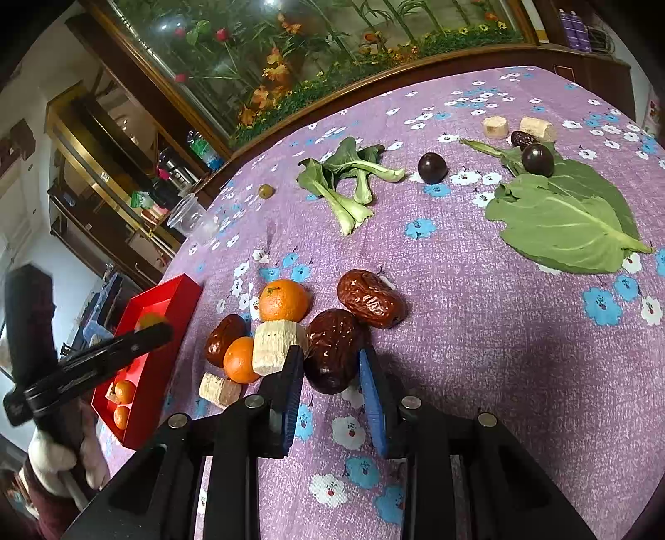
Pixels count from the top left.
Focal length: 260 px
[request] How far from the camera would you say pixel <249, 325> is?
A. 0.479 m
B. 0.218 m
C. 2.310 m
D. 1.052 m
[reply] B
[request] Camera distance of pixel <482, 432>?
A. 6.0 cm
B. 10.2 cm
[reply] A
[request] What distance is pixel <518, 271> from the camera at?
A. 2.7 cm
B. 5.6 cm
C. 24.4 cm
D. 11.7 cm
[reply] D
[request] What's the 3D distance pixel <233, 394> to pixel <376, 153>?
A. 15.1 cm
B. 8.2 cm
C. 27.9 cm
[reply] C
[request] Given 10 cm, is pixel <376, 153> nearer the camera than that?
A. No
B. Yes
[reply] A
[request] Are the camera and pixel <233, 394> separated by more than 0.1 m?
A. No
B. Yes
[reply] B
